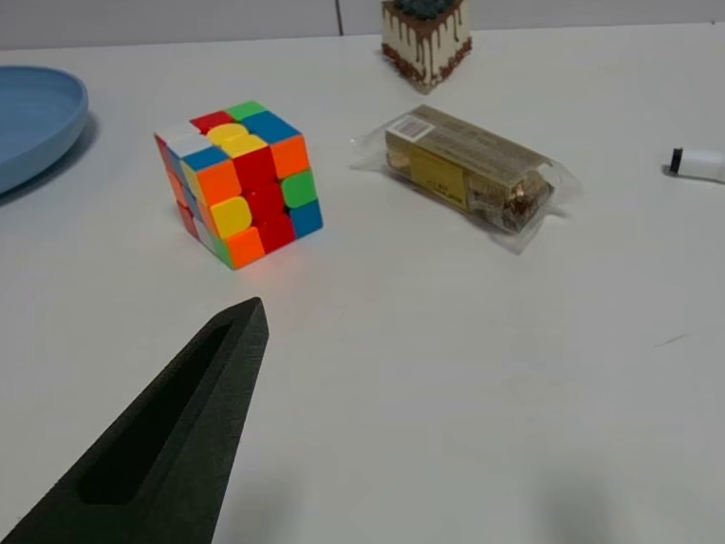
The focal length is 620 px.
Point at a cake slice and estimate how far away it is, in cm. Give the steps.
Position in the image: (443, 32)
Opposite edges: (382, 45), (471, 45)
Span in the image = 471 - 382 = 89 px
Real span ≈ 7.1 cm
Distance = focal length · real span / span in the image = 620 · 7.1 / 89 = 49.5 cm
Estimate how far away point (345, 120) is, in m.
0.435
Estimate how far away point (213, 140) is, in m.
0.292
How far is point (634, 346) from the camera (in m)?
0.262
